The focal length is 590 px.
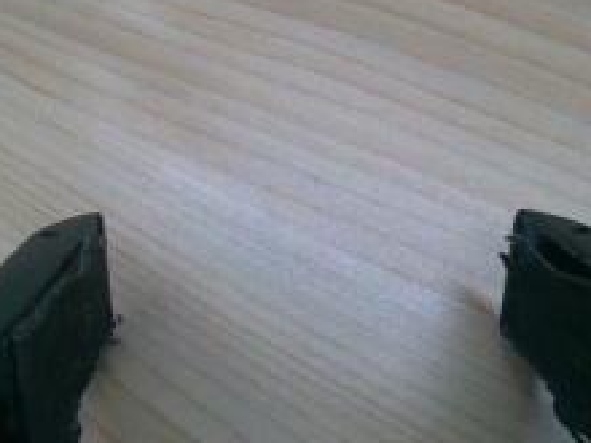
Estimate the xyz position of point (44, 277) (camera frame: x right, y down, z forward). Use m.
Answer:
(-0.030, 0.007, 0.068)

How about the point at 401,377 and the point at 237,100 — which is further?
the point at 237,100

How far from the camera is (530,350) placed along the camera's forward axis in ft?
0.293

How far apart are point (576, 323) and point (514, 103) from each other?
0.071 metres

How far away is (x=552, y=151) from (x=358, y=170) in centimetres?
4.2

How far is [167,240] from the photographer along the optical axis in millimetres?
111

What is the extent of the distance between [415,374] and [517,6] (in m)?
0.099

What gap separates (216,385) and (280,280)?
22mm

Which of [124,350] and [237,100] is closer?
[124,350]

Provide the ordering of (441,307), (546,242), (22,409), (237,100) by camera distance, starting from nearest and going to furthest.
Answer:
(22,409) → (546,242) → (441,307) → (237,100)

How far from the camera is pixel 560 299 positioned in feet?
0.258

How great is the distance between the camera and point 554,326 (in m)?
0.080

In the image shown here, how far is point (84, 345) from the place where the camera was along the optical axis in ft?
0.249

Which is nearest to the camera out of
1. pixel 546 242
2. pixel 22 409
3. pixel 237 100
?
pixel 22 409

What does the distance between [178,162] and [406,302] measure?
53mm

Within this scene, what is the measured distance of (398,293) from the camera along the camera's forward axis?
10.8 cm

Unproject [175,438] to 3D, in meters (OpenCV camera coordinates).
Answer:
(-0.019, 0.035, 0.094)

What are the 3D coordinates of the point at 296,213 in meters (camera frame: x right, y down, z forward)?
(0.000, -0.002, 0.115)

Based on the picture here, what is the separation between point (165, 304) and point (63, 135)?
1.80 inches

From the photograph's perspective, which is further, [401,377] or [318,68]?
[318,68]

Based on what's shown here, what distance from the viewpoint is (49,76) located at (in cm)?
13.0

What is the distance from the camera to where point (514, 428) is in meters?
0.098

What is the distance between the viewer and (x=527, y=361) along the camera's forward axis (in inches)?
3.84
